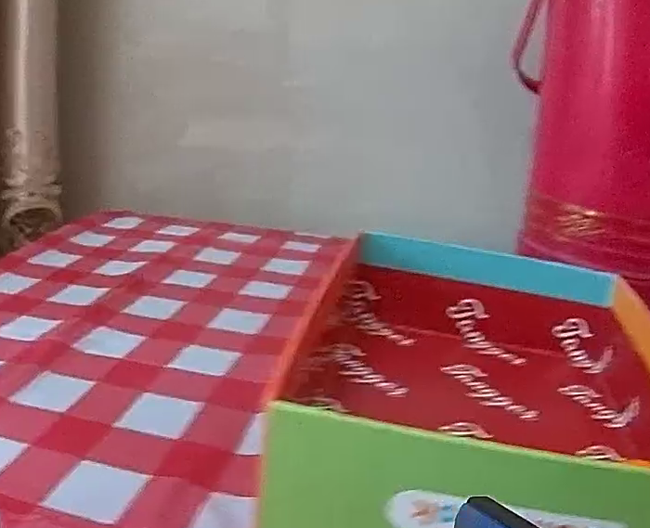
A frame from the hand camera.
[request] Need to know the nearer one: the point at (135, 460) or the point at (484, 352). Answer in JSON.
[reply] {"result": "point at (135, 460)"}
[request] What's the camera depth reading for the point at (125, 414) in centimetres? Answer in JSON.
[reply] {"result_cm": 27.5}
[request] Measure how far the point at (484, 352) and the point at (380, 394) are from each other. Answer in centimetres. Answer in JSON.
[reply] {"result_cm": 9.0}
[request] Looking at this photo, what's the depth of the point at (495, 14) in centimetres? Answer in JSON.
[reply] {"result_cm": 56.5}
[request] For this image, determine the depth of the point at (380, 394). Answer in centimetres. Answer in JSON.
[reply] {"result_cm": 31.3}
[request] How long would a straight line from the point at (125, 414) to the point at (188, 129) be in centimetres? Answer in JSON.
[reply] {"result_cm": 40.6}
